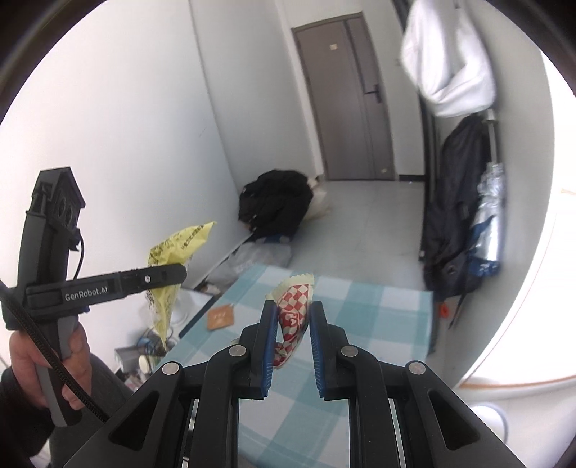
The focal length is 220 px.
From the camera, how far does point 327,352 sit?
8.0 cm

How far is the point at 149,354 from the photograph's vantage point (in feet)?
2.36

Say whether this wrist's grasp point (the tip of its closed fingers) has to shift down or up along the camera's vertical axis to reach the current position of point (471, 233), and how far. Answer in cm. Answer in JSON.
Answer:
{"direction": "up", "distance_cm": 6.9}

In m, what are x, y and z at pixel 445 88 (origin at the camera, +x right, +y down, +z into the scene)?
(0.280, -0.297, 0.252)

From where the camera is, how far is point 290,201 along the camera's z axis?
1260 millimetres

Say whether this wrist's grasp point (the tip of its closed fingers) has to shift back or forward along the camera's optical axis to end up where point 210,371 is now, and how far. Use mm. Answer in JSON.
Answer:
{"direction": "back", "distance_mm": 62}

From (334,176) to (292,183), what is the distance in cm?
140.1

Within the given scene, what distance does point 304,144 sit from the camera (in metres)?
2.23

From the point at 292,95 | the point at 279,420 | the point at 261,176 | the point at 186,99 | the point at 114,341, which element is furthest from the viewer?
the point at 292,95

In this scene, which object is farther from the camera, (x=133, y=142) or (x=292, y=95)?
(x=292, y=95)

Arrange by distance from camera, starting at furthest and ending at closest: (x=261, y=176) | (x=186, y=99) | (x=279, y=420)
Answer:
(x=261, y=176)
(x=186, y=99)
(x=279, y=420)

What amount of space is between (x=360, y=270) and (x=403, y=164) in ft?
5.35

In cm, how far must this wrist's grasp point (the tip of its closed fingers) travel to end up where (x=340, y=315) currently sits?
28.8

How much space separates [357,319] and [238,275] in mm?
821

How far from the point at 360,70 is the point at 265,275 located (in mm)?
2338

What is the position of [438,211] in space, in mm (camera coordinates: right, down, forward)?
(313, -83, 401)

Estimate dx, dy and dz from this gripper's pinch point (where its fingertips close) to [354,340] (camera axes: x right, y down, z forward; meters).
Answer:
(0.100, 0.114, 0.210)

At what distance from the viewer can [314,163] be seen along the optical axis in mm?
2484

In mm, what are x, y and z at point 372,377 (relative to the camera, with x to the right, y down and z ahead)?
(27, 44, 64)

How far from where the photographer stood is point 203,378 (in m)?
0.06

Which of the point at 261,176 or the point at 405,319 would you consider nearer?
the point at 405,319

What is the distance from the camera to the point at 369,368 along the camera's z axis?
0.07 m

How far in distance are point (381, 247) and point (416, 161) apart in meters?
1.42

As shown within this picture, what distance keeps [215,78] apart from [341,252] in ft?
4.66

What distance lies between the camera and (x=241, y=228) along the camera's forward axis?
147.0 cm

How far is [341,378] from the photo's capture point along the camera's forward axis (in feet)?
0.22

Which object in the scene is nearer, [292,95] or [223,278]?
[223,278]
